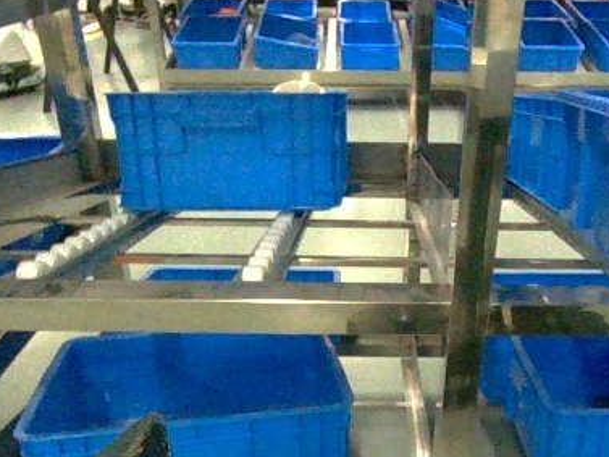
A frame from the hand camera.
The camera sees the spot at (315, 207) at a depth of 93.1 cm.
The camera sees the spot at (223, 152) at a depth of 92.0 cm.
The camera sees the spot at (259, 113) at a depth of 90.5 cm.
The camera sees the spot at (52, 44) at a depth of 122.6 cm.
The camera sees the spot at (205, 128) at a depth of 91.3 cm.
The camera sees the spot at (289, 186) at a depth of 92.8 cm.
